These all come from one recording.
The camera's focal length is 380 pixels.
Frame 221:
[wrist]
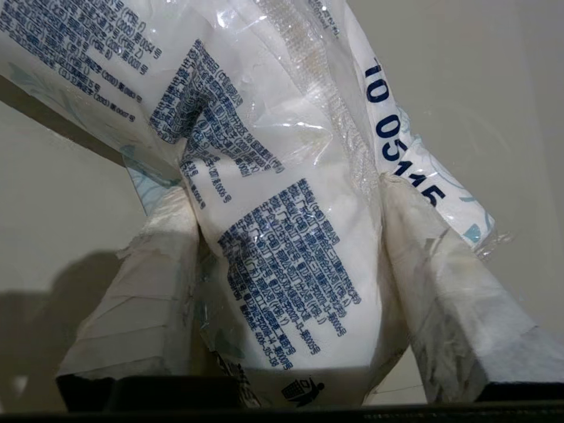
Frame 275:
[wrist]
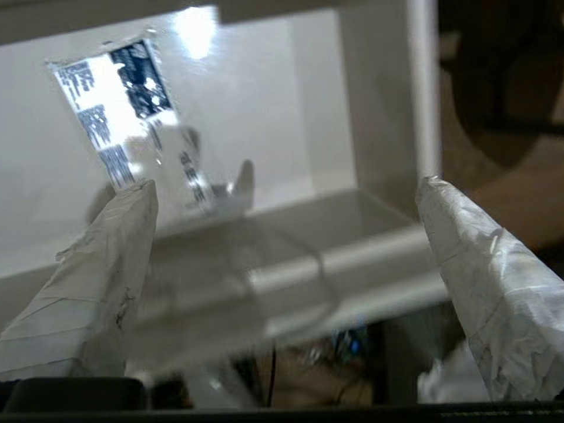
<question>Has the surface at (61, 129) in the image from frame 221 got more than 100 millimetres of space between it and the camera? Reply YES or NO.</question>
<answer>YES.</answer>
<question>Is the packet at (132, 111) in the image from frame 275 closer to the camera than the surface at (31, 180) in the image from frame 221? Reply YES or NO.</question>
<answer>NO.</answer>
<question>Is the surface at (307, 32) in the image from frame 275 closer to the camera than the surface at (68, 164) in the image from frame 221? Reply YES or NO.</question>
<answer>NO.</answer>
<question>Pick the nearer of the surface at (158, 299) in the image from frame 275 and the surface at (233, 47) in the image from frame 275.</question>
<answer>The surface at (158, 299) in the image from frame 275.</answer>
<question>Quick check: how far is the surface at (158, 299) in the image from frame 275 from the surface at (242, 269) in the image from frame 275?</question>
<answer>80 millimetres.</answer>
